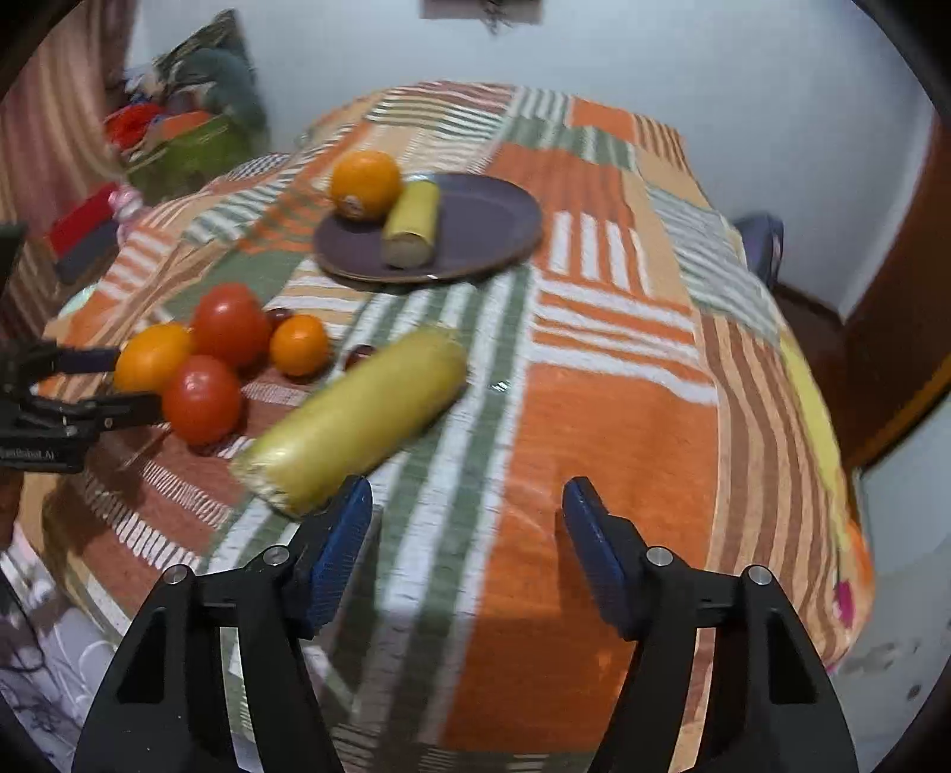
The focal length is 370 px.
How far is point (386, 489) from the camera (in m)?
0.141
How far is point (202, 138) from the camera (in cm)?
90.7
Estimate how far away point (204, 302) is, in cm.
16.7
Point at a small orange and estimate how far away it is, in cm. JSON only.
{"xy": [364, 181], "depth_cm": 26.3}
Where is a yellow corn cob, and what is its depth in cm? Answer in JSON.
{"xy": [355, 422], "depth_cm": 13.9}
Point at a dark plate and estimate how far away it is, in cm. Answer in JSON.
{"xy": [490, 223], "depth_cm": 28.2}
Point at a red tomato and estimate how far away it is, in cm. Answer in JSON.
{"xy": [202, 401], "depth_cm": 14.4}
